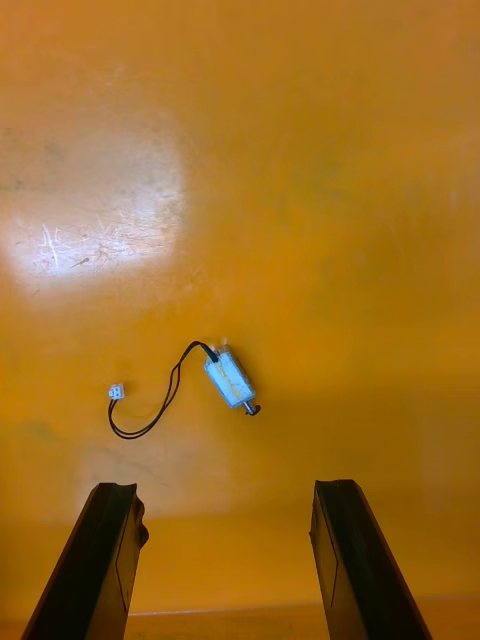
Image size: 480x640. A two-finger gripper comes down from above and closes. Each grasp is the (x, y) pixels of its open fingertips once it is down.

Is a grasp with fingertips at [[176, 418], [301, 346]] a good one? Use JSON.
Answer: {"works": true}

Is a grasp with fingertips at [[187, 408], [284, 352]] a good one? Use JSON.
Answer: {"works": true}

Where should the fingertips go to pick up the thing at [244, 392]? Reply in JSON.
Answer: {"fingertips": [[199, 400], [268, 352]]}

